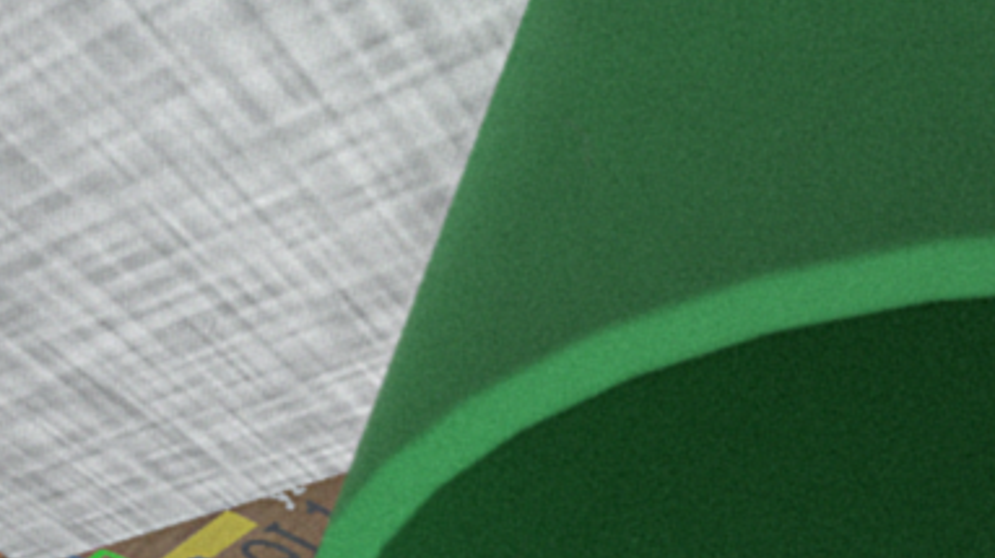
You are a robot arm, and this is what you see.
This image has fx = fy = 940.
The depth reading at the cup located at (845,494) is 11 centimeters.
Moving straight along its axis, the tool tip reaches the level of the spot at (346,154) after 6 centimeters.
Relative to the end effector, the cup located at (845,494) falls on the right.
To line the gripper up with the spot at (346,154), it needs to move 2 centimeters to the left.
